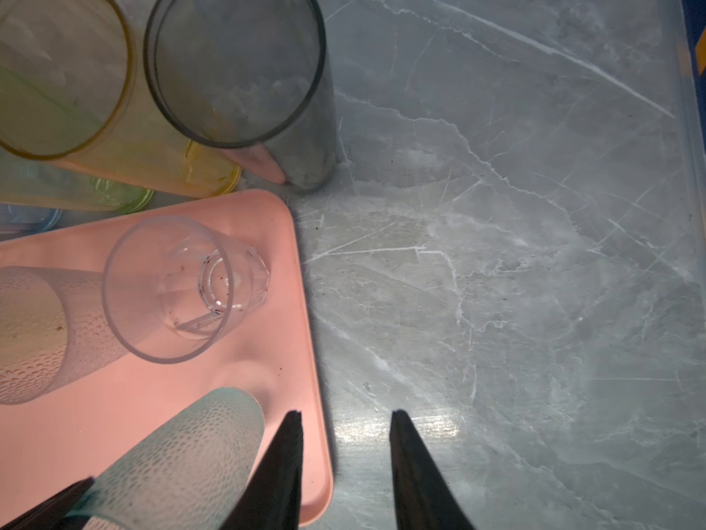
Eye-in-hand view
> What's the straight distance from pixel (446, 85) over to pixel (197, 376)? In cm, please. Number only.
33.0
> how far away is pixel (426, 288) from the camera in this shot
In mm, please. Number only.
260
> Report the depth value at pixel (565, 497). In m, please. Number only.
0.250
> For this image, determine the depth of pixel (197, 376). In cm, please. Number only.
27.1
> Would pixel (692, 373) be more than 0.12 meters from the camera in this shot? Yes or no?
yes
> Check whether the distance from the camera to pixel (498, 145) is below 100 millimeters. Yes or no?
no
